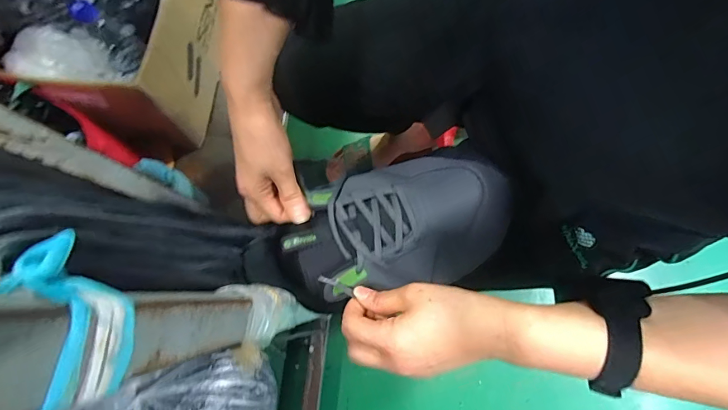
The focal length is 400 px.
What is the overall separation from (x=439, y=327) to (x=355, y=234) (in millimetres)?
128

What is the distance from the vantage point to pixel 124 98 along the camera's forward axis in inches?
23.75

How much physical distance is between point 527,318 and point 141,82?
1.893 ft

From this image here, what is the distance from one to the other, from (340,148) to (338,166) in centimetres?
4.2

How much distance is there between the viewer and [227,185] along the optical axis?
32.89 inches

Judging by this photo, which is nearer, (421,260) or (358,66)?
(421,260)

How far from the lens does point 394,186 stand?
1.369 ft

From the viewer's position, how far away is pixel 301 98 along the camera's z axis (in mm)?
481

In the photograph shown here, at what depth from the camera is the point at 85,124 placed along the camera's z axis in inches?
23.13

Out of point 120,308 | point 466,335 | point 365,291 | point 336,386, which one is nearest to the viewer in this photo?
point 120,308

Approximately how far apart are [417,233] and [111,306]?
289 millimetres

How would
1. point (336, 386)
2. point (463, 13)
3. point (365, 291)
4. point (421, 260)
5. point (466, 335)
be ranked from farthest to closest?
point (336, 386), point (463, 13), point (421, 260), point (365, 291), point (466, 335)

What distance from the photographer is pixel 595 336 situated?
27.1cm

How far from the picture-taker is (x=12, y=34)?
1.844 ft

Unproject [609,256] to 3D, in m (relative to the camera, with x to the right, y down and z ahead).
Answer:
(0.251, 0.053, 0.410)

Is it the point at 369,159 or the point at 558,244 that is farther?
the point at 369,159

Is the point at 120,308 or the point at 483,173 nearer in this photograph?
the point at 120,308

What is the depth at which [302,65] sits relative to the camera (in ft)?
1.514

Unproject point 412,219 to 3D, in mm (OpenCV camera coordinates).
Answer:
(48, 14, 391)

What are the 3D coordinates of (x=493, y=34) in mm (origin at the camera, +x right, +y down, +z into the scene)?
(105, -139, 327)

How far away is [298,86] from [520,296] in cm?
35.2

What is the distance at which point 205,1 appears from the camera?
75.2cm

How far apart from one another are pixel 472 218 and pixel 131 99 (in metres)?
0.542
